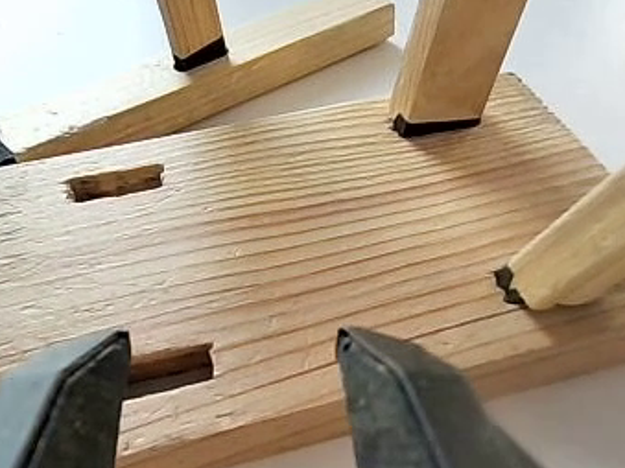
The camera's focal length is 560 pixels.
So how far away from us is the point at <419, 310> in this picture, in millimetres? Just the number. 171
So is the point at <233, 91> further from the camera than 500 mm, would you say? No
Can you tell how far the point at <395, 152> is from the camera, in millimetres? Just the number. 222
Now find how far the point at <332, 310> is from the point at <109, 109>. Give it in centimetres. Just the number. 13.8
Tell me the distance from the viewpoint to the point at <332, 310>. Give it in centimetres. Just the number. 16.8
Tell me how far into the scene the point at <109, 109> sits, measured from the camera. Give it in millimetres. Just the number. 239
